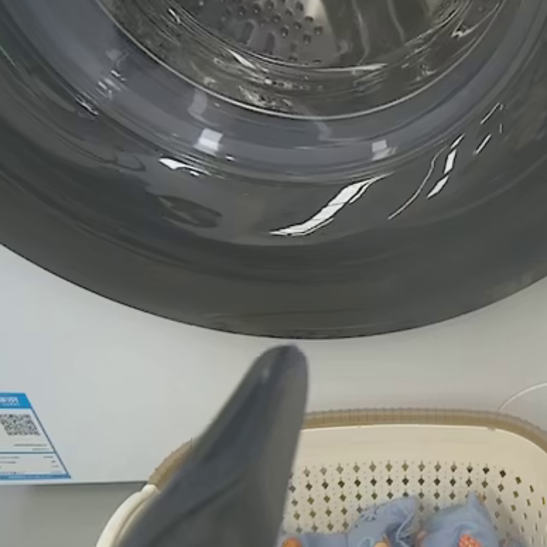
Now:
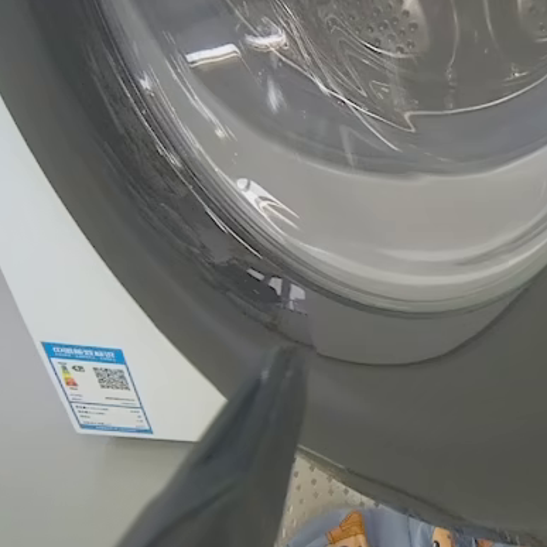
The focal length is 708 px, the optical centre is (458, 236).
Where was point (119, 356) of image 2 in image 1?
[23, 400]
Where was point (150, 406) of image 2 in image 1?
[63, 450]
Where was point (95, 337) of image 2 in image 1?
out of view
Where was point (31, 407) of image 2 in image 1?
out of view
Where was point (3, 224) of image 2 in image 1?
out of view
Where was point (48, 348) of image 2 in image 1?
out of view
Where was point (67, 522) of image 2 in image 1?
out of view
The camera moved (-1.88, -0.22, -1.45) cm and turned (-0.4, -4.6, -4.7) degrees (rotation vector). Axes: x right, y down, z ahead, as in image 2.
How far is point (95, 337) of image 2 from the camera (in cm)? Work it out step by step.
In image 1: out of view, so can't triangulate
Estimated depth: about 54.2 cm
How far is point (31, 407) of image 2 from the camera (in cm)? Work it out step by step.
In image 1: out of view, so can't triangulate
Estimated depth: about 66.1 cm
